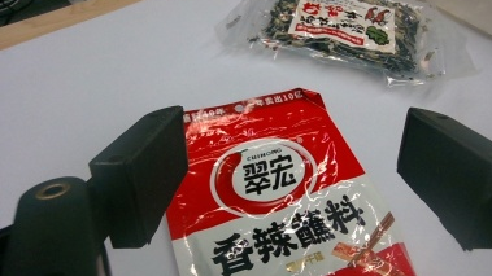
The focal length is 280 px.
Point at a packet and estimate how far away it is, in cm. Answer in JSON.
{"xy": [355, 27], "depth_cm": 32.2}
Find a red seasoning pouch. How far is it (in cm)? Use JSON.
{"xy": [282, 226], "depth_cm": 20.1}
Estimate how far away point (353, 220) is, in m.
0.205
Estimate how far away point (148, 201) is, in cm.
7.7
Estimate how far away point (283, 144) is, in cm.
24.2
